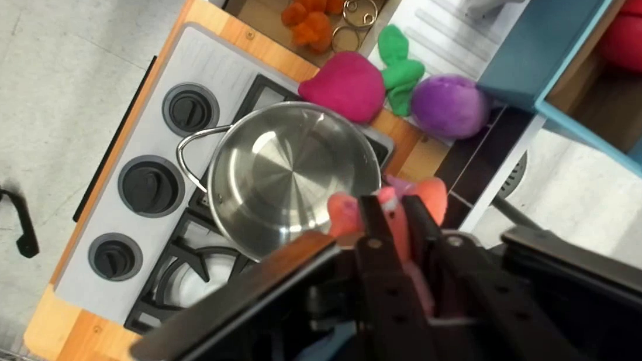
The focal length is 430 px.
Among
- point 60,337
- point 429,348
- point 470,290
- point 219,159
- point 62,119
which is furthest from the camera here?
point 62,119

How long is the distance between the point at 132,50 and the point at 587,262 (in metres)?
0.83

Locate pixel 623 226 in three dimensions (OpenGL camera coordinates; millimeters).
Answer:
(743, -114, -1041)

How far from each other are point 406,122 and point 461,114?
63 millimetres

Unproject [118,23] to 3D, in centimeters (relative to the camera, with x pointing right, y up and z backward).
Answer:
(-36.1, 28.1, -77.6)

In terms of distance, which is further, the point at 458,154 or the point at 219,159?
the point at 458,154

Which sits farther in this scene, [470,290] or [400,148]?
[400,148]

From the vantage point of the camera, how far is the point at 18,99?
79.4 centimetres

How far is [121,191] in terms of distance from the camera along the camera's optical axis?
362 millimetres

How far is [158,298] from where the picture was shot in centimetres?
37.7

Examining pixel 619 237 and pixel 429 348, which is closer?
pixel 429 348

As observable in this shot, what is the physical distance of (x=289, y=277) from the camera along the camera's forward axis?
10.8 centimetres

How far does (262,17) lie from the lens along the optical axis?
42.7cm

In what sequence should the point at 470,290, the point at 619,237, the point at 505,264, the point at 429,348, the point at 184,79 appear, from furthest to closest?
the point at 619,237, the point at 184,79, the point at 505,264, the point at 470,290, the point at 429,348

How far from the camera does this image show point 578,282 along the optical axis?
0.349ft

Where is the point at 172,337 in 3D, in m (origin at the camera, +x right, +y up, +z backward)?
(-0.030, -0.032, -0.088)

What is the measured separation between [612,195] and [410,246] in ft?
3.58

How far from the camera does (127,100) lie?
806mm

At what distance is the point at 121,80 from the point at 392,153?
61.8cm

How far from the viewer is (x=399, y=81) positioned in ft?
1.20

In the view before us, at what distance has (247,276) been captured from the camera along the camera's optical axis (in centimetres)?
10.9

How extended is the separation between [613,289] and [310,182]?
0.815 ft

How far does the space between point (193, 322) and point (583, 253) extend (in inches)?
4.11
